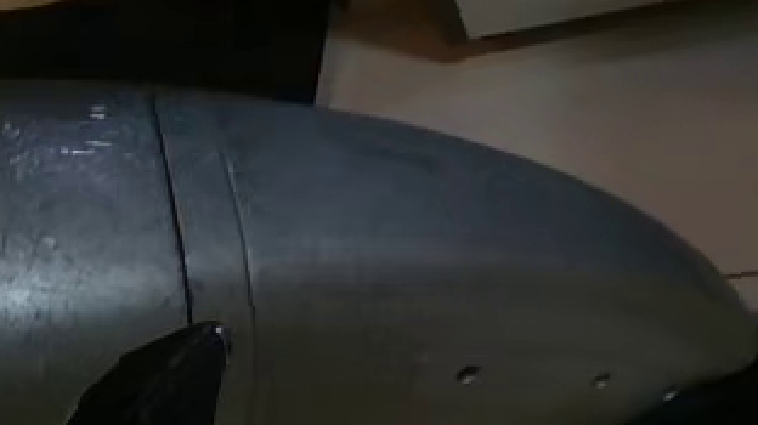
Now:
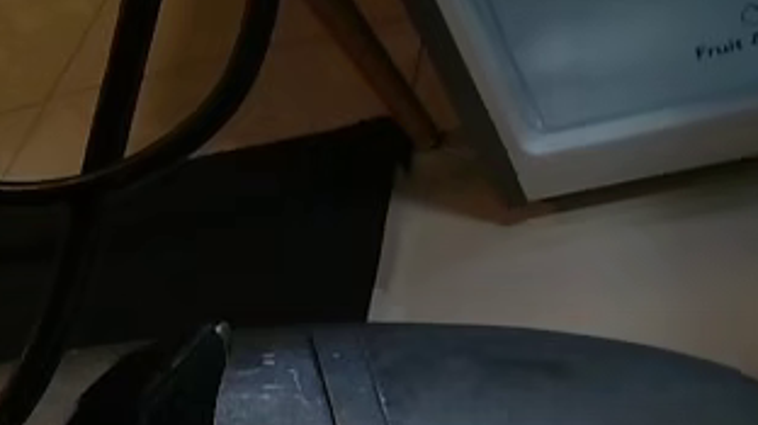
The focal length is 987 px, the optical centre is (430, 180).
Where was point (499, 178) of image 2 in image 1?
[441, 14]
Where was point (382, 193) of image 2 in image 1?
[318, 30]
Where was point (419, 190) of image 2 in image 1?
[357, 27]
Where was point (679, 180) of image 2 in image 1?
[620, 20]
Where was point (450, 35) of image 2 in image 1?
out of view
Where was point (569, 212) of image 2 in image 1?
[509, 51]
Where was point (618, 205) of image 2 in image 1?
[558, 44]
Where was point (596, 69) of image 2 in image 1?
out of view
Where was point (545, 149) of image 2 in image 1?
out of view
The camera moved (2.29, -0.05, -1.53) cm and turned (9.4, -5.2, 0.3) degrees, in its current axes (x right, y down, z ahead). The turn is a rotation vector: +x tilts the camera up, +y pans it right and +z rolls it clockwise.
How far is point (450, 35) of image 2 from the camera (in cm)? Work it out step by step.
In image 1: out of view, so can't triangulate
Estimated depth ≈ 71.8 cm
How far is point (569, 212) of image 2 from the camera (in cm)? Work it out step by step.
In image 1: (509, 51)
Lens distortion: small
Without the rotation = (509, 51) rotated by (-9.4, 5.2, -0.3) degrees = (599, 213)
Shift in x = 599 − 569 = 30 px
Pixels from centre = 599 − 430 = 169 px
Depth = (focal length × move right − pixels from centre × move ahead) ÷ shift = (987 × 2.29 − 169 × (-1.53)) ÷ 30 = (2260.23 − (-258.57)) ÷ 30 = 2518.8 ÷ 30 = 84.0 cm
